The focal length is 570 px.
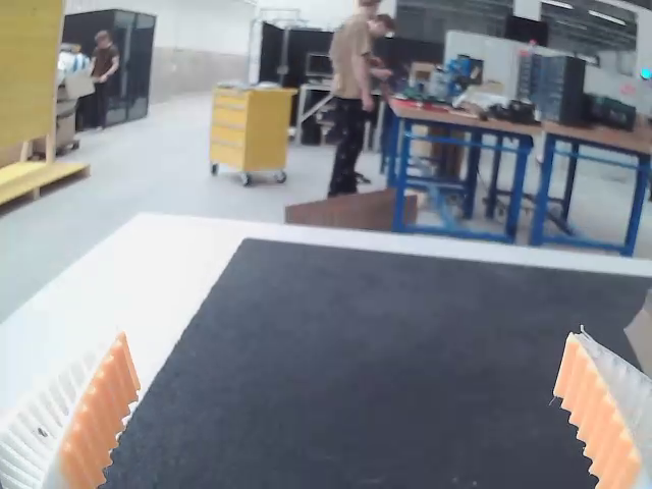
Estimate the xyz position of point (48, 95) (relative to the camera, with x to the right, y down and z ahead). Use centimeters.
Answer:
(-298.9, -157.4, 457.3)

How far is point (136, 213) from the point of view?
3.741m

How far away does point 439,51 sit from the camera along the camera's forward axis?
687.4cm

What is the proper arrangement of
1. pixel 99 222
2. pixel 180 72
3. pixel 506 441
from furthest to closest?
pixel 180 72 → pixel 99 222 → pixel 506 441

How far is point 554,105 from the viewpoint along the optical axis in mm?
2767

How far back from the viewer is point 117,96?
23.456 feet

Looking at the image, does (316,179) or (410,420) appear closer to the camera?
(410,420)

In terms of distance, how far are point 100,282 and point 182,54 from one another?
28.671 ft

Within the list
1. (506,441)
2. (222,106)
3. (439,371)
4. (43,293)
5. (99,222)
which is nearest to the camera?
(506,441)

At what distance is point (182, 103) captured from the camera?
28.539ft

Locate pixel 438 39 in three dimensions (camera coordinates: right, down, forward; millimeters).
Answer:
(1290, -3180, 7692)

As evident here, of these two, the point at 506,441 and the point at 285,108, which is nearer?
the point at 506,441

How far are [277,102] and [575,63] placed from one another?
9.076 feet

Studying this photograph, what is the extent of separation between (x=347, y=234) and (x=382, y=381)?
525 mm

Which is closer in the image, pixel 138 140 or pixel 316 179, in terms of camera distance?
pixel 316 179

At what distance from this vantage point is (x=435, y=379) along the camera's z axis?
1.923 ft

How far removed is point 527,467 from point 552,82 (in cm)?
274.8

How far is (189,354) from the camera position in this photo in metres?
0.585

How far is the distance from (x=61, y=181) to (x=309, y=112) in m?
3.128

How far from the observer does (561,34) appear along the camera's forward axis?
23.035 ft

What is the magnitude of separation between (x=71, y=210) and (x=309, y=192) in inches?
79.31

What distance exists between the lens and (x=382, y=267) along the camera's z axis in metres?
0.910

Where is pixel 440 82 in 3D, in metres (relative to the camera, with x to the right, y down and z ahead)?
(0.777, -1.501, 4.651)
